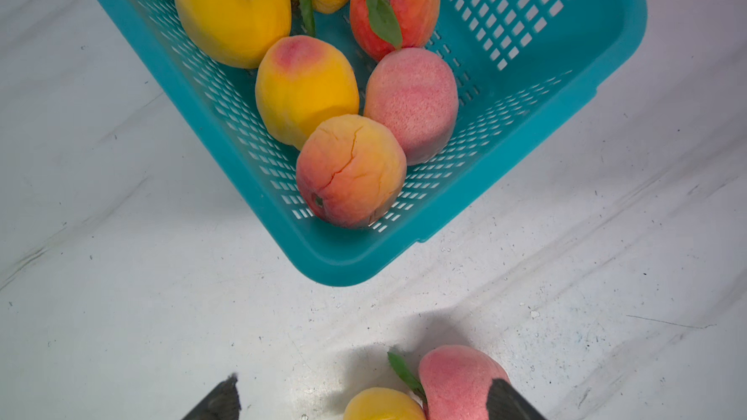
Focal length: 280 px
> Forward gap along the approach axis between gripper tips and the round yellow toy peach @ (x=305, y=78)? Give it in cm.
Approx. 14.4 cm
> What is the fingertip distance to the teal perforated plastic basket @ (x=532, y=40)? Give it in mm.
Approx. 272 mm
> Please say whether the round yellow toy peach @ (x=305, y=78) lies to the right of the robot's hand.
No
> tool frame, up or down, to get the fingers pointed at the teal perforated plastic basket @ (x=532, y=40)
Up
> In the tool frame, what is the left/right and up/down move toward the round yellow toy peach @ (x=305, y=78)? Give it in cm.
Left: 3.1 cm / up: 8.7 cm
